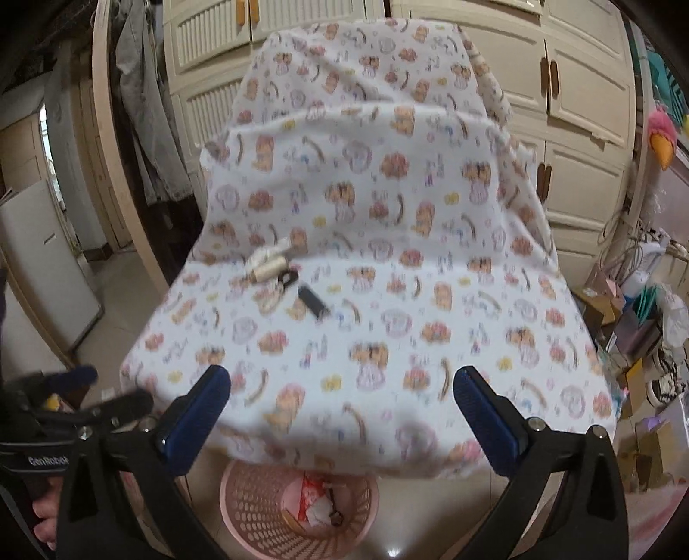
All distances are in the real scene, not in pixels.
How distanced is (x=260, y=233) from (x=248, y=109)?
11.95 inches

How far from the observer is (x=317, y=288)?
1.072 ft

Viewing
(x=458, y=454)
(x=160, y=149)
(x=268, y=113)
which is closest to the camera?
(x=458, y=454)

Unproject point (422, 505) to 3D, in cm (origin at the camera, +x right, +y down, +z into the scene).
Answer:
(16.9, 45.9, 40.4)

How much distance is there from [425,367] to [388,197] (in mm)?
193

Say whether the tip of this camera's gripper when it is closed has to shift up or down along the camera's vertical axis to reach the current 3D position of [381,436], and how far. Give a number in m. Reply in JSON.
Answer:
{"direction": "down", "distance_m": 0.076}

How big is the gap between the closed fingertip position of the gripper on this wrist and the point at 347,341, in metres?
0.131

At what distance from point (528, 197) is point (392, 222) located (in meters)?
0.186

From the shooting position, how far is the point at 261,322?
0.945 ft

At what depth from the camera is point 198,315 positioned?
11.99 inches

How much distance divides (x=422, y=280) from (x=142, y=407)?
319 mm

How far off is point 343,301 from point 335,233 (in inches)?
3.68

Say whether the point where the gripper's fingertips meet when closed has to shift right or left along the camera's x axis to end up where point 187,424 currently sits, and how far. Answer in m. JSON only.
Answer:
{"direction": "left", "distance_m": 0.051}

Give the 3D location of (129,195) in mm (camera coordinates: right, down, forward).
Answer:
(-489, -218, 429)

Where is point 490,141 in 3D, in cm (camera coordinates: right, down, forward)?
(16.7, -16.9, 22.9)

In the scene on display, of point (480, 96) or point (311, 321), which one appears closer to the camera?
point (311, 321)

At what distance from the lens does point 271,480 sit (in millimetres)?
422

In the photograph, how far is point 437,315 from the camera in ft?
0.904

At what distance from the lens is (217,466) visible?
1.635ft

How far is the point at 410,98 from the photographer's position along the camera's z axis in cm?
37.4

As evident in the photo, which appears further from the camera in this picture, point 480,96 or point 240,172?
point 480,96

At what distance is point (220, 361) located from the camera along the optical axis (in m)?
0.246

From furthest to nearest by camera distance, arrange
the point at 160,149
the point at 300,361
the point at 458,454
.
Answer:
1. the point at 160,149
2. the point at 300,361
3. the point at 458,454

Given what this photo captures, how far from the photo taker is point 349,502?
427 mm

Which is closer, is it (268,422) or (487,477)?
(268,422)

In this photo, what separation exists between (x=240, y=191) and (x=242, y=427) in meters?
0.265

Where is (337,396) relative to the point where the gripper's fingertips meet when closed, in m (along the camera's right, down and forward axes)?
(-0.006, 0.053, 0.082)
